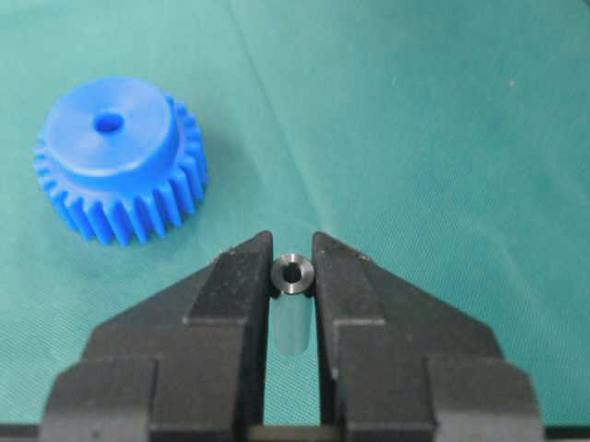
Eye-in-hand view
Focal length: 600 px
Determine the distance from the shaft @ [293, 274] to the spot at [13, 194]. Use cm.
=> 22.0
How far away does the green cloth @ [433, 138] sit from the point where this was shot in cm?
=> 32.5
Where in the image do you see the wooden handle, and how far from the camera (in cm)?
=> not in frame
How far is the spot at [508, 342] from me, looking through this camera in cm?
=> 26.3
